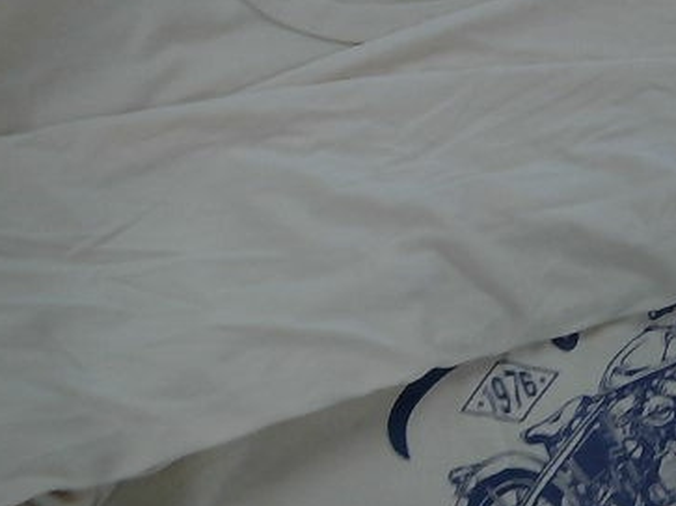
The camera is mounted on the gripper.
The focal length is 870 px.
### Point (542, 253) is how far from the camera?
323 mm

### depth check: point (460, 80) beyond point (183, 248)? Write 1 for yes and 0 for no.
1

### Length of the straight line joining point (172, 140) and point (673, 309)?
196 mm

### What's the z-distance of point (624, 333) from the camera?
319 mm

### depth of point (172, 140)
303 mm

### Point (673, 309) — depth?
326 mm

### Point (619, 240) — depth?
331 mm

